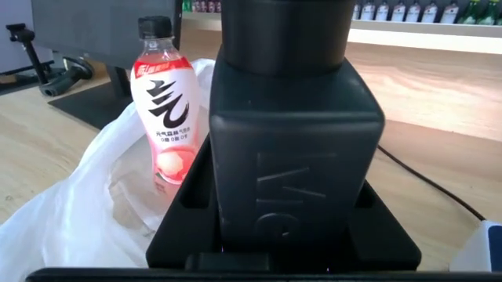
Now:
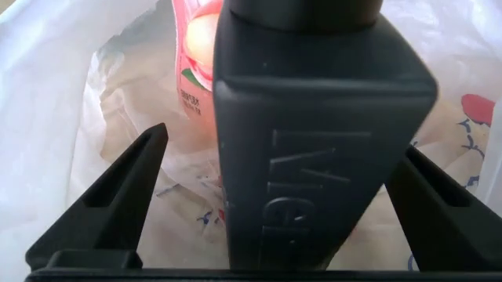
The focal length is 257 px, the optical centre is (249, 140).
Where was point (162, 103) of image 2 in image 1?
[144, 188]
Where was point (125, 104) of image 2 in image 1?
[124, 190]
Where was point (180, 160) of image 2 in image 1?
[155, 218]
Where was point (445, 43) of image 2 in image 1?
hidden
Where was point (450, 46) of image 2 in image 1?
hidden
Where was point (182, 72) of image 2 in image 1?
[155, 174]
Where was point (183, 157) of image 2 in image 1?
[157, 217]
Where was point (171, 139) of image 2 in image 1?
[150, 207]
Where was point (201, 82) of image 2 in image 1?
[165, 179]
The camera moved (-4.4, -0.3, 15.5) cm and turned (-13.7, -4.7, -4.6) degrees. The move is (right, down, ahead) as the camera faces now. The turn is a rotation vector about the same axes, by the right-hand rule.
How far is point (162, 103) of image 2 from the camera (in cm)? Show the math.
Match in image 1: (144, 188)
Lens distortion: small
Corrected for the turn = (144, 188) rotated by (13.7, 4.7, 4.6) degrees = (168, 118)
Shift in y = 118 - 103 = 15 px
Pixels from centre = 118 - 140 = -22 px
Depth = (focal length * move down - pixels from centre * move ahead) / shift = (257 * (-0.3) - (-22) * 15.5) / 15 = (-77.1 - (-341)) / 15 = 263.9 / 15 = 17.6 cm
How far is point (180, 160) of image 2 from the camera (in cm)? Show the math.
Match in image 1: (155, 218)
Lens distortion: small
Corrected for the turn = (155, 218) rotated by (13.7, 4.7, 4.6) degrees = (178, 147)
Shift in y = 147 - 160 = -13 px
Pixels from centre = 147 - 140 = 7 px
Depth = (focal length * move down - pixels from centre * move ahead) / shift = (257 * (-0.3) - 7 * 15.5) / (-13) = (-77.1 - 108.5) / (-13) = -185.6 / (-13) = 14.3 cm
